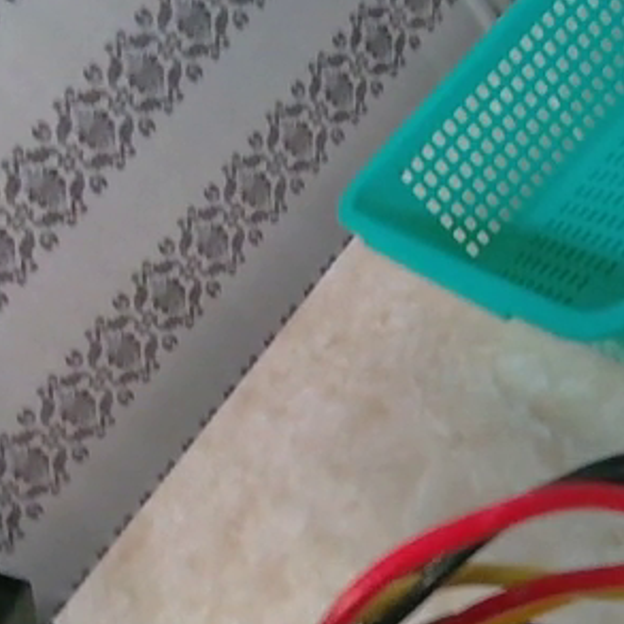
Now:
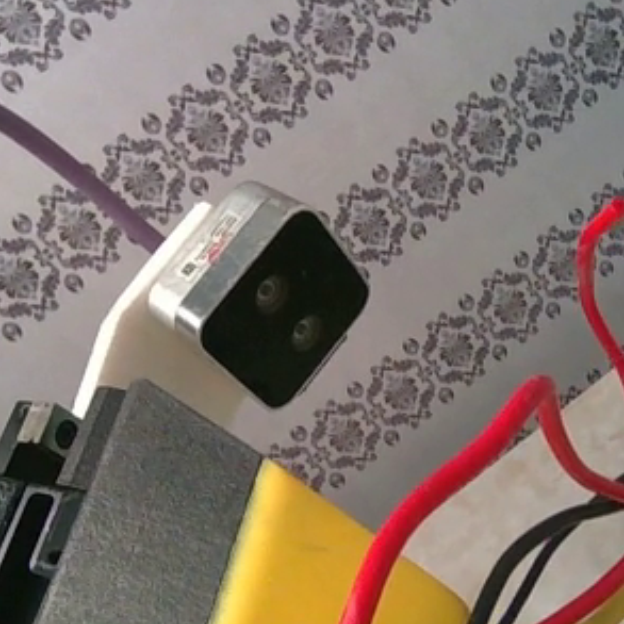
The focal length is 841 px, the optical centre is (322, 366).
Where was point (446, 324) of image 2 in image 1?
[151, 273]
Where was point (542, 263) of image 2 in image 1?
[232, 192]
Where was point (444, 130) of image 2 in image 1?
[98, 76]
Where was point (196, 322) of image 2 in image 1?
moved
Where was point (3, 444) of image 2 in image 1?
moved
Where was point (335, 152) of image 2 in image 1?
out of view
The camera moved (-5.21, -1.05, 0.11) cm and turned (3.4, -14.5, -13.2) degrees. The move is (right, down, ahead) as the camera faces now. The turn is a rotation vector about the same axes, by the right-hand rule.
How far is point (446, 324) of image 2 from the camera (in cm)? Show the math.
In image 1: (151, 273)
Lens distortion: small
Corrected for the turn = (151, 273) rotated by (-3.4, 14.5, 13.2) degrees = (384, 313)
Disparity in x = 384 − 446 = -62 px
Pixels from centre = 384 − 322 = 62 px
Depth = (focal length × move right − pixels from centre × move ahead) ÷ disparity = (841 × (-5.21) − 62 × 0.11) ÷ (-62) = (-4381.61 − 6.82) ÷ (-62) = -4388.43 ÷ (-62) = 70.8 cm
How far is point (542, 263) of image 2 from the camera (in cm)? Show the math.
In image 1: (232, 192)
Lens distortion: small
Corrected for the turn = (232, 192) rotated by (-3.4, 14.5, 13.2) degrees = (481, 250)
Disparity in x = 481 − 542 = -61 px
Pixels from centre = 481 − 322 = 159 px
Depth = (focal length × move right − pixels from centre × move ahead) ÷ disparity = (841 × (-5.21) − 159 × 0.11) ÷ (-61) = (-4381.61 − 17.49) ÷ (-61) = -4399.1 ÷ (-61) = 72.1 cm
